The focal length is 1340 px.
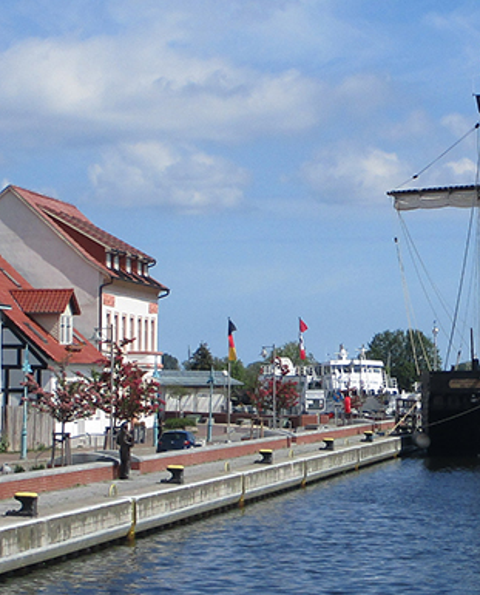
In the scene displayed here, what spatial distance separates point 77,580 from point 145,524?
7827 millimetres

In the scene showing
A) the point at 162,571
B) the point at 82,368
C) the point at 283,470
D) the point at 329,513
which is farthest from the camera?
the point at 82,368

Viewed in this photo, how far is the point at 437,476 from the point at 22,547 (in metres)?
35.9

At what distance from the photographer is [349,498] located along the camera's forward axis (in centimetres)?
4782

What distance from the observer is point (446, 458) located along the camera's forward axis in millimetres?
71587

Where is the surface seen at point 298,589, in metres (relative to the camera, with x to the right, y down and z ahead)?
(1.10, 5.50, 25.07)

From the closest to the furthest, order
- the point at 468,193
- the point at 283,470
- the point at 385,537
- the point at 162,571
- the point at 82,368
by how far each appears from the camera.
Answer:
the point at 162,571
the point at 385,537
the point at 283,470
the point at 82,368
the point at 468,193

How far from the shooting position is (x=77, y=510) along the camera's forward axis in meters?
29.1

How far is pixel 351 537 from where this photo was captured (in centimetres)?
3466

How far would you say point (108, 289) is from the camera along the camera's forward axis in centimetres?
7258

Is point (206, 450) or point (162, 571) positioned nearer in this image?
point (162, 571)

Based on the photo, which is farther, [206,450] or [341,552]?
[206,450]

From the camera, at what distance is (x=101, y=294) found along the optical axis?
234 feet

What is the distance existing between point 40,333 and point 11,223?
38.0 feet

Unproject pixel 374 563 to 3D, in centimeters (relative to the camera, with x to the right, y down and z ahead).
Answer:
(295, 583, 2915)

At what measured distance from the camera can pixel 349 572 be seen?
27596mm

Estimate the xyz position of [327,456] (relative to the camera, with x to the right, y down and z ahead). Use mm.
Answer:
(3771, 6821, 57197)

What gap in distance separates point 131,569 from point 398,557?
6487 millimetres

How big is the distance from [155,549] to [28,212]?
43.0 m

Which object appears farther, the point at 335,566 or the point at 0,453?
the point at 0,453

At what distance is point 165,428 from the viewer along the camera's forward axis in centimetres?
7497

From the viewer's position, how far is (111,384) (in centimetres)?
4314

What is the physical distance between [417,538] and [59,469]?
31.7 feet
